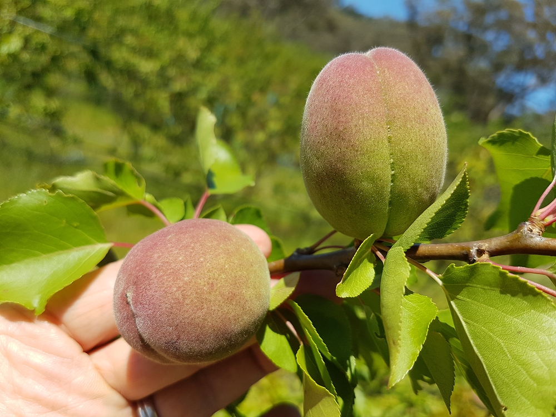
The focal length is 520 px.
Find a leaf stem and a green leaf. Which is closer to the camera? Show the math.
Leaf stem: at (154, 211), depth ≈ 19.0 cm
Green leaf: at (403, 271), depth ≈ 12.0 cm
Depths: 12.0 < 19.0
Closer: green leaf
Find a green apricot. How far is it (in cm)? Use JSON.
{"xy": [372, 143], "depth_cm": 13.4}
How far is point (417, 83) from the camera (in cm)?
13.9
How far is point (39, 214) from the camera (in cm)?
16.1
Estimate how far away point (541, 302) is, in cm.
11.7
